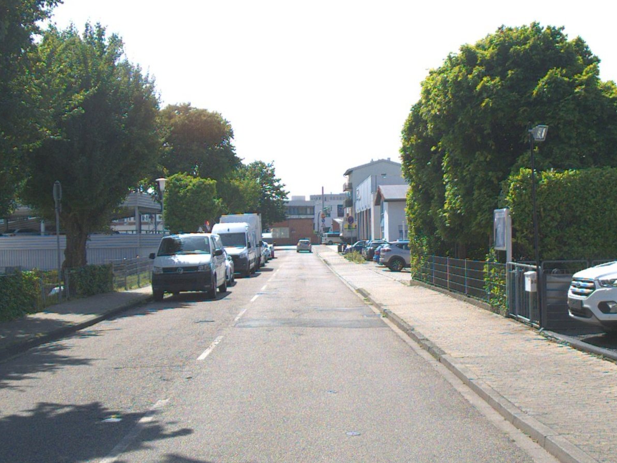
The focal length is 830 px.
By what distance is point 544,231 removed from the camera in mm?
16349

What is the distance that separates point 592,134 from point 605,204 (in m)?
2.08

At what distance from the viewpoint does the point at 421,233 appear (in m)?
28.1

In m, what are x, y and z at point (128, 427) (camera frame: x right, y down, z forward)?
(-1.58, 1.64, 7.37)

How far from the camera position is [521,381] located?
9.32 meters

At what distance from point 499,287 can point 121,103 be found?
1514cm

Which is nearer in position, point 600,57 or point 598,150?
point 598,150

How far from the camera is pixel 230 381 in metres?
9.82

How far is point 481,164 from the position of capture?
768 inches

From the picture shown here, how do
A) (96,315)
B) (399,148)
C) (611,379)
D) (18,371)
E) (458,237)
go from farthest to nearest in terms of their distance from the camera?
(399,148) > (458,237) > (96,315) > (18,371) > (611,379)

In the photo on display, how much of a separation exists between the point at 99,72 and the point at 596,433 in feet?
70.8

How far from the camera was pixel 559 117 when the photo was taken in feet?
58.0

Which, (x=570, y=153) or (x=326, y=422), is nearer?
(x=326, y=422)

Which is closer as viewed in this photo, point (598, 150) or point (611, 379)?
point (611, 379)

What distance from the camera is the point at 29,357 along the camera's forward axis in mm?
13019

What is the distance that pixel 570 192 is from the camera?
1629 centimetres

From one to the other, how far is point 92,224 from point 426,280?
437 inches

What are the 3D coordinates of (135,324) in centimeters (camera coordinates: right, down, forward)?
(-383, 196, 1853)

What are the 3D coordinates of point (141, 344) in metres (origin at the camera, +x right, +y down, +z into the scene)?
(-2.77, 1.79, 13.90)

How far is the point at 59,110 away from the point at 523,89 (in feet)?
35.9

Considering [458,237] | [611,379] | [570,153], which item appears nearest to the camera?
[611,379]

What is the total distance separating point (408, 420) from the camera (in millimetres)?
7607

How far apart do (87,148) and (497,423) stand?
19834 millimetres
